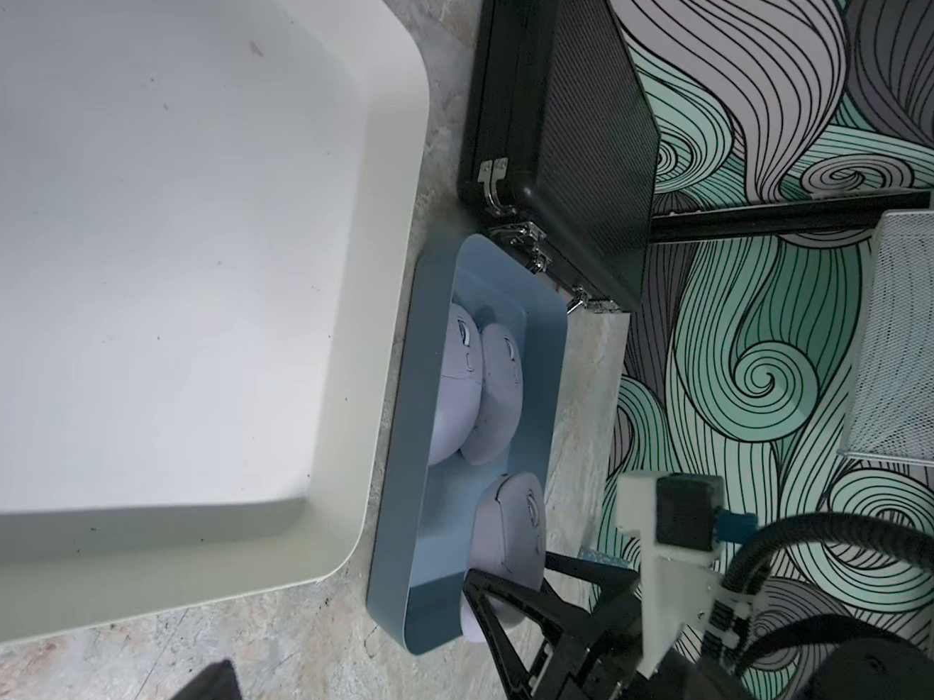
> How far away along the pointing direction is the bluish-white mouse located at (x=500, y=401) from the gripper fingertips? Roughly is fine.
275 mm
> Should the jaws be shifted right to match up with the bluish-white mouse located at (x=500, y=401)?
yes
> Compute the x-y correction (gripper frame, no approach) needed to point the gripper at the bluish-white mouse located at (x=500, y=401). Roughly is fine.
32 mm to the right, 80 mm down
